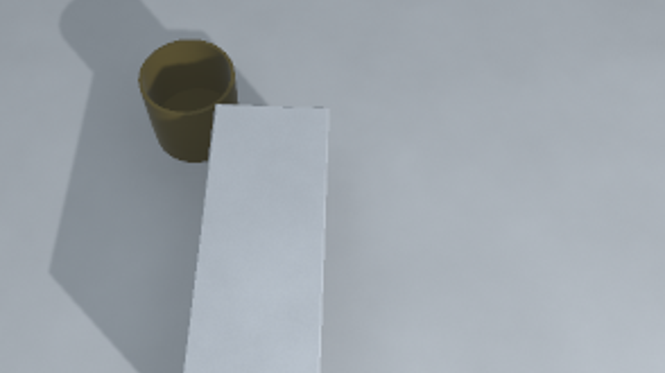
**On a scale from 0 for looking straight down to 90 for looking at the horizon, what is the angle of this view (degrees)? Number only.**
31

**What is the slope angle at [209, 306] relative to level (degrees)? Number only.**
0

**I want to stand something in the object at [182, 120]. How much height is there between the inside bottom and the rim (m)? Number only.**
0.032

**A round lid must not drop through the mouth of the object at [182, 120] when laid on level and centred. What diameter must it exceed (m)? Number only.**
0.038

